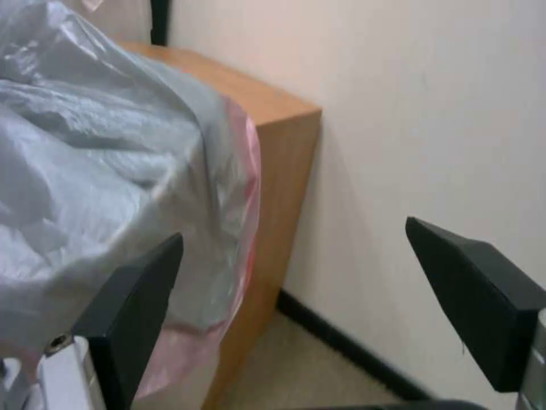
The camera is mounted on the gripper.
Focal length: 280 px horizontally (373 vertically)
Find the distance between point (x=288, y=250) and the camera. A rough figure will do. approximately 72 centimetres
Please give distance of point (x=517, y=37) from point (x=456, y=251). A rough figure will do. approximately 55 centimetres
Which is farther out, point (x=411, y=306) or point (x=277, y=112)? point (x=411, y=306)
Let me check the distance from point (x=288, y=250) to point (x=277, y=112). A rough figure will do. approximately 32 centimetres
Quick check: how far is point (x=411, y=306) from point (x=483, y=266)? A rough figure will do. approximately 62 centimetres
